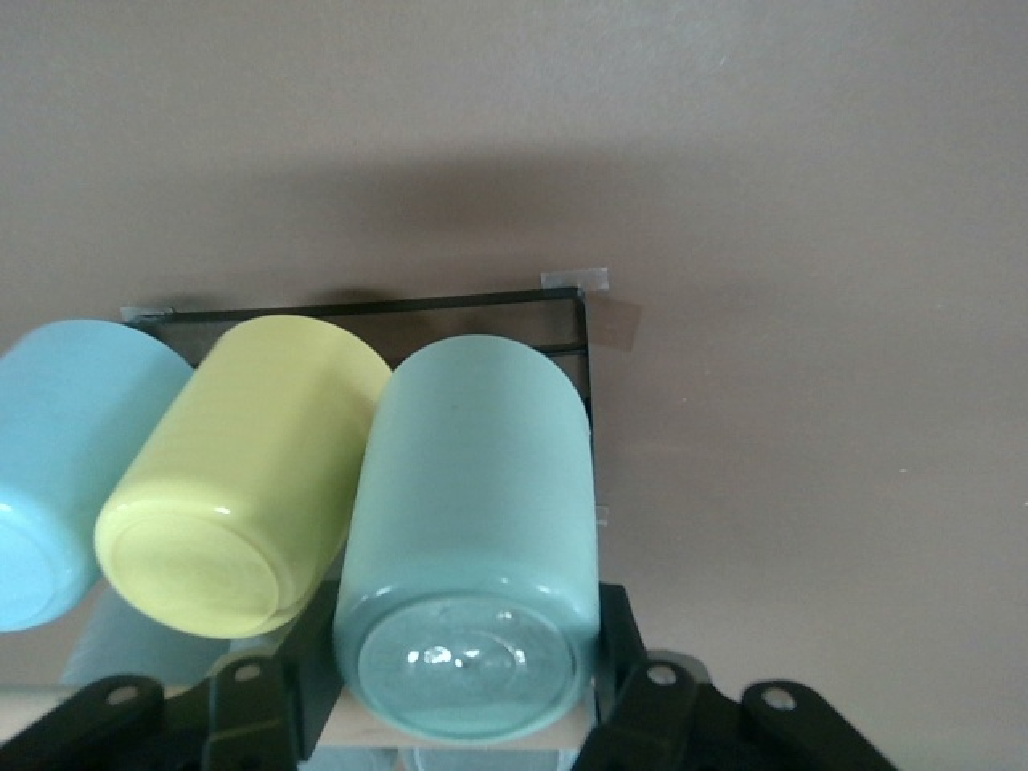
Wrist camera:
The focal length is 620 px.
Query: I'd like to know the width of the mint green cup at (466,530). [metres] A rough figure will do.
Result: 0.06 m
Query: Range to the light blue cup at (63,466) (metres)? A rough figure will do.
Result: 0.17 m
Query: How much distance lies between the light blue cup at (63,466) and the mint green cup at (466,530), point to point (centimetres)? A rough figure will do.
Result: 12 cm
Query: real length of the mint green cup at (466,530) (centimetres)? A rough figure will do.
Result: 10 cm
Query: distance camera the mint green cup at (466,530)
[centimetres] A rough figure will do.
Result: 13 cm
